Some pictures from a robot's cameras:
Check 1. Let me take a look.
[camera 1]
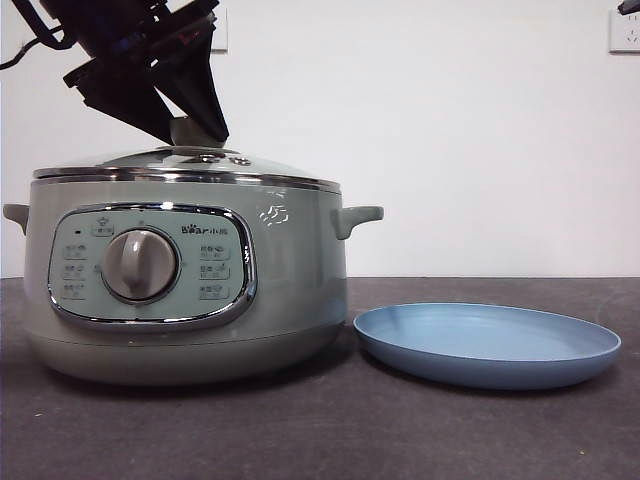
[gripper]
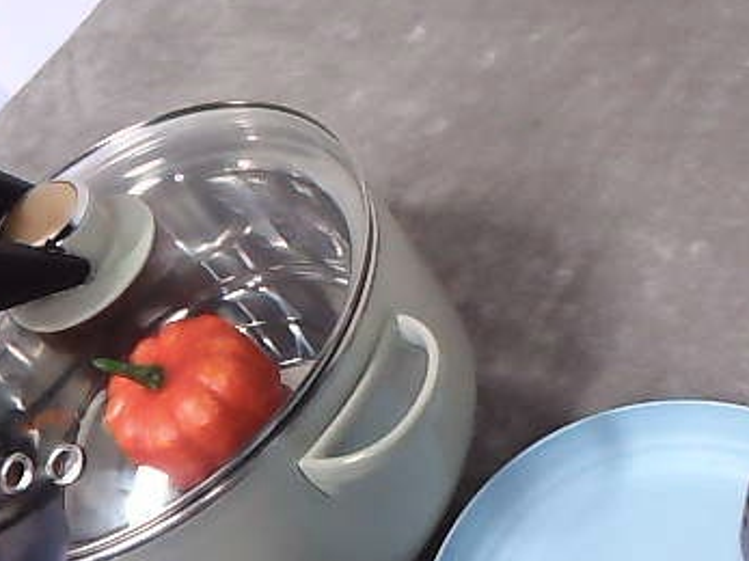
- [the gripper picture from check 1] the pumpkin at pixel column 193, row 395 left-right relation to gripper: left
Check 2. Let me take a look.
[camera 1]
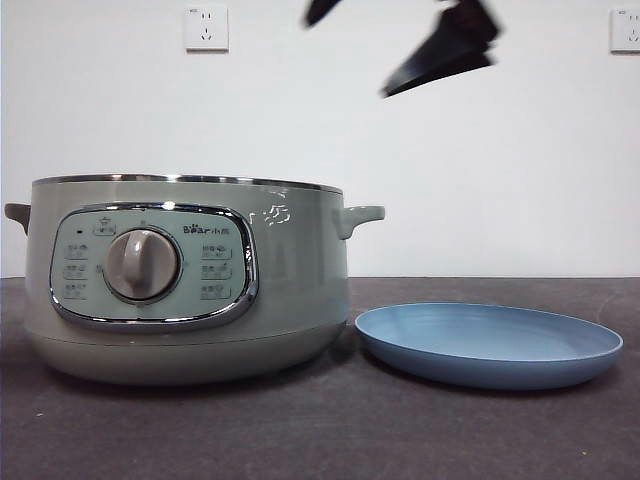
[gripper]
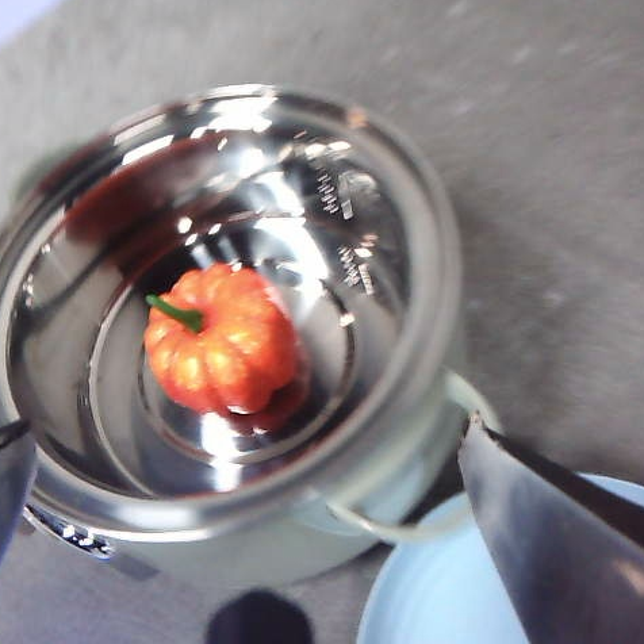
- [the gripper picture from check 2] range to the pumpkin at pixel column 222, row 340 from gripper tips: 0.162 meters
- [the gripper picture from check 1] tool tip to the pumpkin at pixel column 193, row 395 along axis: 0.265 meters
